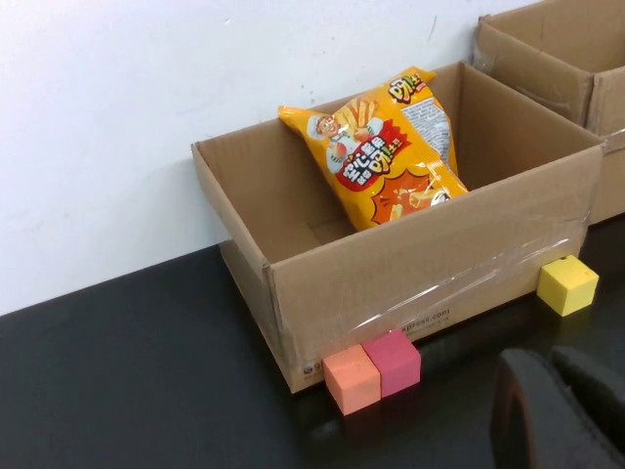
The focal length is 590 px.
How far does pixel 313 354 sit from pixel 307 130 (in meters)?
0.224

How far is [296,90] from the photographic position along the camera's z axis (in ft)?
2.051

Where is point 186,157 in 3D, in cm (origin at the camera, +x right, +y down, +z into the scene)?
(-12.9, -8.9, 61.9)

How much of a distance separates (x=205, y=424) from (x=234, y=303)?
14.4cm

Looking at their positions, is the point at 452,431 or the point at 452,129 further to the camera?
the point at 452,129

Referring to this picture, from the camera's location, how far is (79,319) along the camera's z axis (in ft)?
2.026

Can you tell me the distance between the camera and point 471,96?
651 millimetres

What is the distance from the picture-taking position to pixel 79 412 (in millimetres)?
523

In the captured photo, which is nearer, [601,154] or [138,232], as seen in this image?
[601,154]

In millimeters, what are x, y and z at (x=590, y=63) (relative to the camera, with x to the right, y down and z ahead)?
(340, -217, 718)

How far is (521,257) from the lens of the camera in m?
0.536

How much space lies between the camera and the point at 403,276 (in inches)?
18.81

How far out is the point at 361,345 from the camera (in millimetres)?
504

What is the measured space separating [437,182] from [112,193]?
326 mm

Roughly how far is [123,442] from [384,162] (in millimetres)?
335

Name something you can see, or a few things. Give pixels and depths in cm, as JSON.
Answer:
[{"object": "snack bag", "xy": [386, 156], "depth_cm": 55.5}]

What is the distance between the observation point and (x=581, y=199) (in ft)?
1.723
